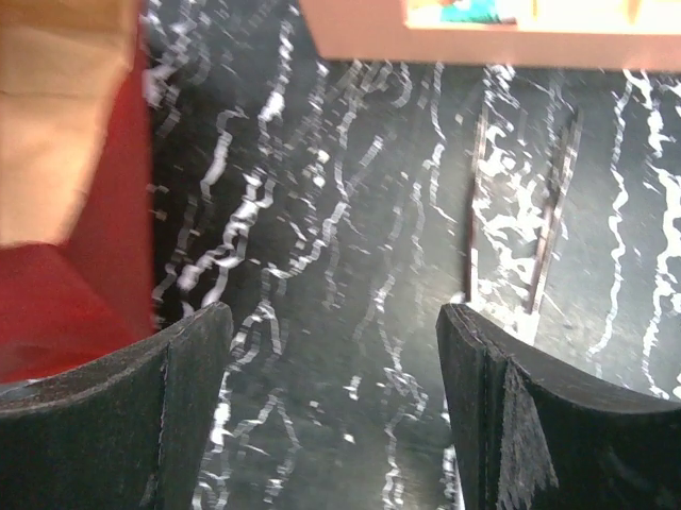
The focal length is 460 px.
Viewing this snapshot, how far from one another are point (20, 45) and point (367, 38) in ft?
1.021

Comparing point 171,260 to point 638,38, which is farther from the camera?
point 171,260

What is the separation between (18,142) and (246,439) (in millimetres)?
317

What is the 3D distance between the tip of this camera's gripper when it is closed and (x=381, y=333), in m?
0.192

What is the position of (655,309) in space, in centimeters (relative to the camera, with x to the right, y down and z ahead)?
(21.2, 3.7, 29.9)

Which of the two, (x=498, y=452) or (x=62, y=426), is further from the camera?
(x=498, y=452)

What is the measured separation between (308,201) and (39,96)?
26.0 cm

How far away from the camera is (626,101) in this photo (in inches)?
13.29

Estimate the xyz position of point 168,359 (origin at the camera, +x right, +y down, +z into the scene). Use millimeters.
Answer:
(-38, 23, 102)

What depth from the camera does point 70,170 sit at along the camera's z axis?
40.4 centimetres

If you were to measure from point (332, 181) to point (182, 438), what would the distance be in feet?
0.932

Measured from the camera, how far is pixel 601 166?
330 millimetres

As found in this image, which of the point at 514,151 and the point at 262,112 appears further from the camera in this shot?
the point at 262,112

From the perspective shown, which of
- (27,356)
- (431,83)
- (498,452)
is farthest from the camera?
(431,83)

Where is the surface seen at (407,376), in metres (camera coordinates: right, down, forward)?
(0.047, 0.086, 0.323)

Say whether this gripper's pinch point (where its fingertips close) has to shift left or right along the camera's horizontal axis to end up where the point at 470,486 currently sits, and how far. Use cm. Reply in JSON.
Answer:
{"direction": "right", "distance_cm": 3.6}

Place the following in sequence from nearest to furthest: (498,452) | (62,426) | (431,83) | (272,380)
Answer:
1. (62,426)
2. (498,452)
3. (272,380)
4. (431,83)

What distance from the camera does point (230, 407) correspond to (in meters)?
0.344

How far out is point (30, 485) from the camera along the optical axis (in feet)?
0.197

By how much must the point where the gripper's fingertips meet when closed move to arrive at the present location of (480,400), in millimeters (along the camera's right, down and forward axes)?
(35, 16, -42)

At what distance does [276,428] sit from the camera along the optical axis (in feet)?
1.094

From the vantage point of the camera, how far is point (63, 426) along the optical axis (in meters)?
0.066

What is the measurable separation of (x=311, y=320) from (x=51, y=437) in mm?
287

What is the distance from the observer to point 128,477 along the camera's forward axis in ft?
0.275

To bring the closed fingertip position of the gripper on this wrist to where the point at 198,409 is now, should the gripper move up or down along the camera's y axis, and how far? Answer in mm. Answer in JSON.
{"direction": "down", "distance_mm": 22}

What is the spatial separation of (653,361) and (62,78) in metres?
0.524

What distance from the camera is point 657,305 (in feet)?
0.981
